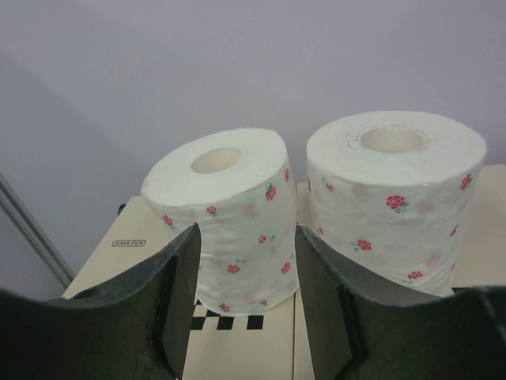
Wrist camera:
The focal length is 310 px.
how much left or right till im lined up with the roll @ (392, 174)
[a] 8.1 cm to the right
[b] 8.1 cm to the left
[a] 8.1 cm to the right
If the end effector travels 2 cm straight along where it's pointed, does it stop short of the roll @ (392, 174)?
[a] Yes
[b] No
[a] Yes
